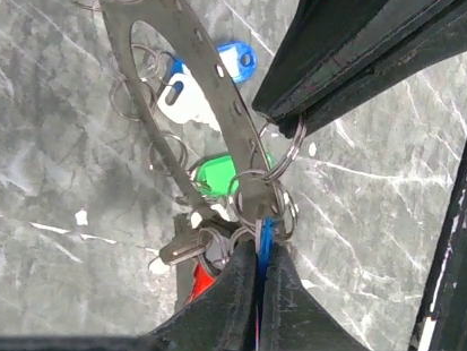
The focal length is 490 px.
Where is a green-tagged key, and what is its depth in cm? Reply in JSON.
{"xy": [216, 171], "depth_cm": 27.9}
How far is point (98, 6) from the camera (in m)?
0.239
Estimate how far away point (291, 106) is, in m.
0.123
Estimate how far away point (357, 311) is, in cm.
34.6
